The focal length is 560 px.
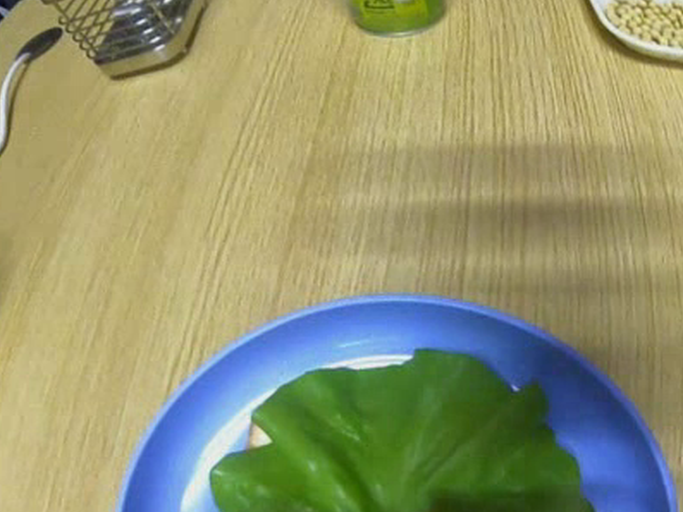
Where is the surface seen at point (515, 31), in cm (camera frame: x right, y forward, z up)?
(11.0, 32.2, 16.5)

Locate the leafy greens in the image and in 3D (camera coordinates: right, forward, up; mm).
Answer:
(398, 468), at (20, 177, -82)

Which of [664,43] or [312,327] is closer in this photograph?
[312,327]

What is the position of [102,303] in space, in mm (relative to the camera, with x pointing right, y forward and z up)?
(-133, 294, -29)

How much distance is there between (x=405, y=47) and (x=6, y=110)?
34.3cm

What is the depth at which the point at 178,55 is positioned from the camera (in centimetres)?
39.5

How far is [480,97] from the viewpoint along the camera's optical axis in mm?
300

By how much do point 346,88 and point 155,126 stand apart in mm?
131

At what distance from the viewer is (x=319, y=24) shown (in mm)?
369

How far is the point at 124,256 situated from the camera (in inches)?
12.09

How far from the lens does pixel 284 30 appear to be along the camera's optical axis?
1.235 ft

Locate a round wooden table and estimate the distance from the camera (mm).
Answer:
(511, 174), 270 mm

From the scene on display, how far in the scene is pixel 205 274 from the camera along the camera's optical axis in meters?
0.286

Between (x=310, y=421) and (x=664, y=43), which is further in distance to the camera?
(x=664, y=43)

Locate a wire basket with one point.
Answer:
(141,4)

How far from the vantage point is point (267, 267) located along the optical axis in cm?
27.9

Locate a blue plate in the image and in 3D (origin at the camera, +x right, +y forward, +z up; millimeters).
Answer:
(632,468), at (101, 163, -81)

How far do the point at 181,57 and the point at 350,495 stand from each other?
0.366 meters

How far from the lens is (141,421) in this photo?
9.83 inches

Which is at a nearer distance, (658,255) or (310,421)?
(310,421)

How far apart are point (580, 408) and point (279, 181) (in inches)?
7.98
